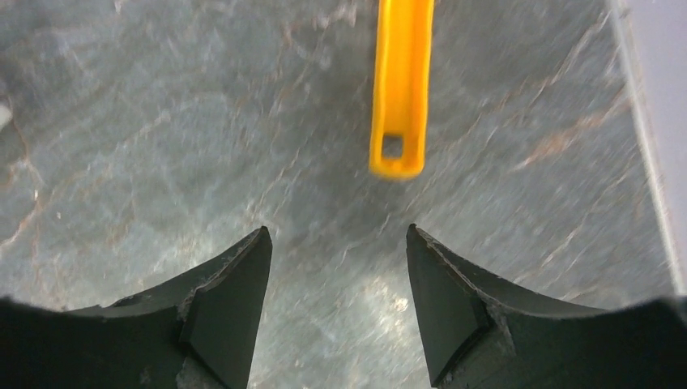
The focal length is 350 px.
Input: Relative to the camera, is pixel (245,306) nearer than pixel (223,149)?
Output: yes
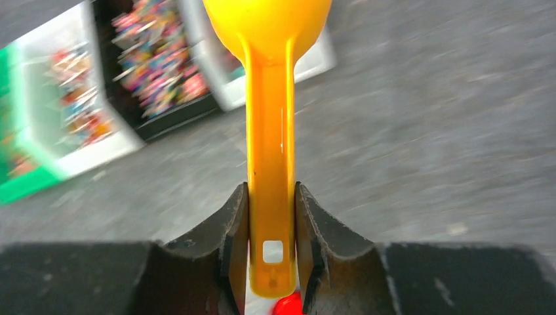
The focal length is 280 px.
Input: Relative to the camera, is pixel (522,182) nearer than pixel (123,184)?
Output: yes
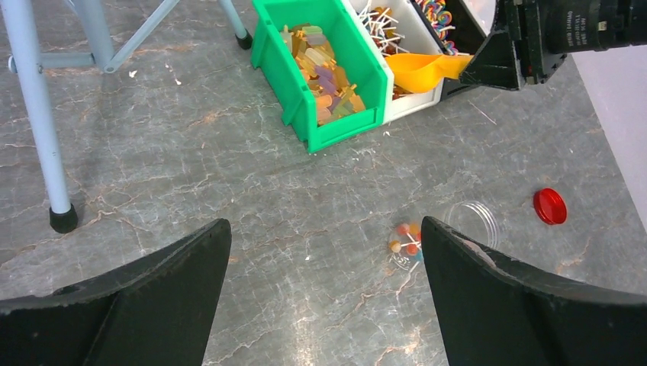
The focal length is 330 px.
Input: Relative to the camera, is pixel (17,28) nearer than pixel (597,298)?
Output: no
